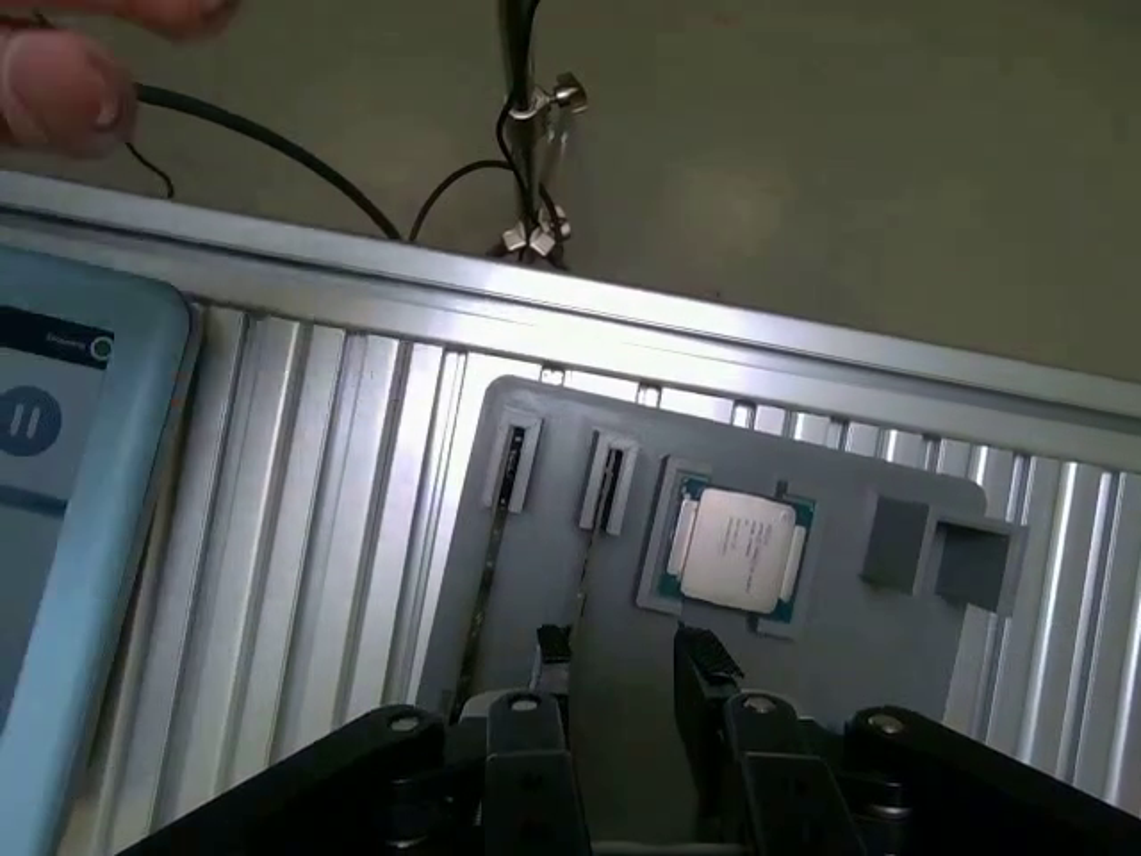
[request] Moving from the square silver processor chip at x=738, y=557 to the blue-framed tablet at x=97, y=343, does the horizontal pixel coordinate increase?
(A) no (B) yes
[reply] (A) no
[request] If objects are stored in an array ordered by image column, with index 0 at the left, which gets index 0: the square silver processor chip at x=738, y=557 or the blue-framed tablet at x=97, y=343?
(A) the blue-framed tablet (B) the square silver processor chip
[reply] (A) the blue-framed tablet
